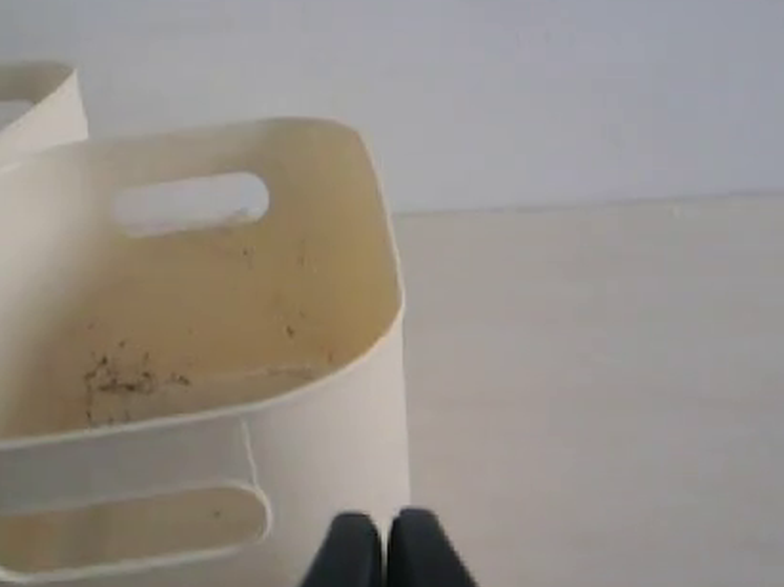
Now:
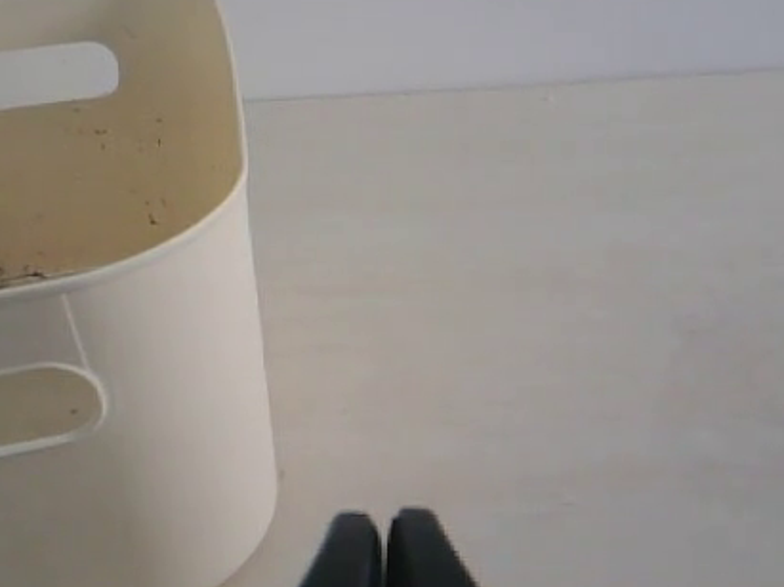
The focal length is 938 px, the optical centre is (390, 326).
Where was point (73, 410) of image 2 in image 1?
[216, 513]
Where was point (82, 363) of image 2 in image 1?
[254, 482]
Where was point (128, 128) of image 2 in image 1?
[273, 249]
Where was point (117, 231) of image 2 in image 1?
[256, 342]
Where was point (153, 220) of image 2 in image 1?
[290, 331]
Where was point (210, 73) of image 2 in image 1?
[353, 201]
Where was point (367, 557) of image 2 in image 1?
on the gripper
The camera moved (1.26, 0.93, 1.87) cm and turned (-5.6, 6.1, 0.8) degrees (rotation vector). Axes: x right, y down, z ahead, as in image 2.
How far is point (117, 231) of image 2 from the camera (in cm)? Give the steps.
Match in image 1: (256, 342)
Lens distortion: small
With the camera's turn undone = (256, 342) rotated by (5.6, -6.1, -0.8) degrees = (151, 252)
Parallax in x = 151 - 117 = 34 px
Pixels from centre = 151 - 390 = -239 px
Depth = (focal length * move right - pixels from centre * move ahead) / parallax = (938 * 1.26 - (-239) * 1.87) / 34 = (1181.88 - (-446.93)) / 34 = 1628.81 / 34 = 47.9 cm
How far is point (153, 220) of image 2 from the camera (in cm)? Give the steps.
Match in image 1: (290, 331)
Lens distortion: small
With the camera's turn undone = (290, 331) rotated by (5.6, -6.1, -0.8) degrees = (186, 240)
Parallax in x = 186 - 153 = 33 px
Pixels from centre = 186 - 390 = -204 px
Depth = (focal length * move right - pixels from centre * move ahead) / parallax = (938 * 1.26 - (-204) * 1.87) / 33 = (1181.88 - (-381.48)) / 33 = 1563.36 / 33 = 47.4 cm
